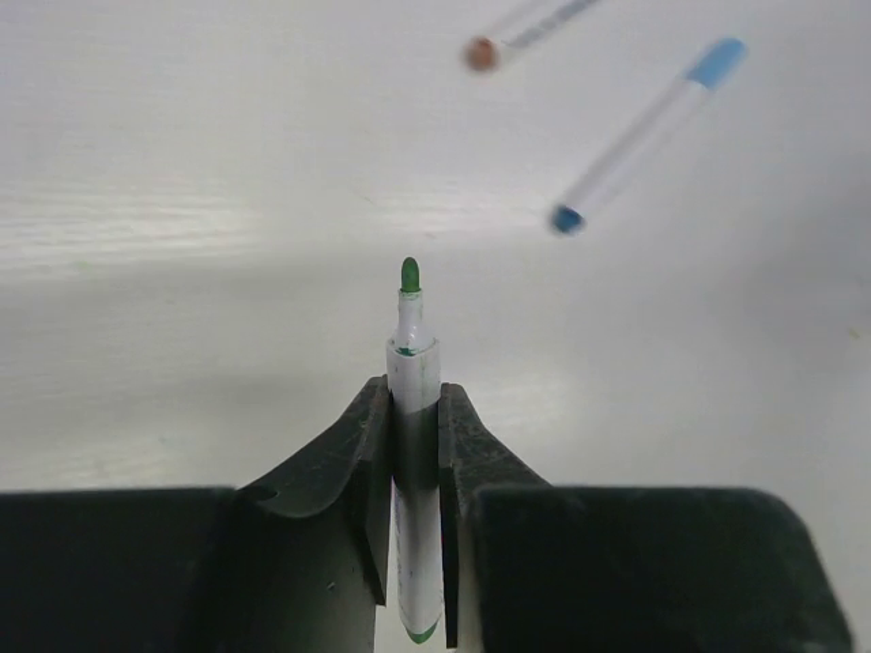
To grasp the white pen at (687, 94), the gripper must open about 16 mm.
The blue cap at (566, 221) lies at roughly 239 mm from the camera.
